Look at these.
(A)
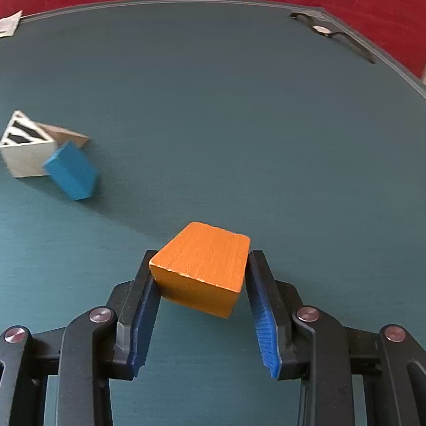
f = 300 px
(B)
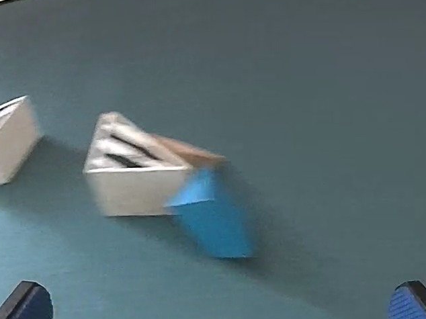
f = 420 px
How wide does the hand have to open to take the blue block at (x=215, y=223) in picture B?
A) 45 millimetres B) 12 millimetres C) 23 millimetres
C
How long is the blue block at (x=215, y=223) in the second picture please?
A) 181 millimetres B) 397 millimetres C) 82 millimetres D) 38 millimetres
D
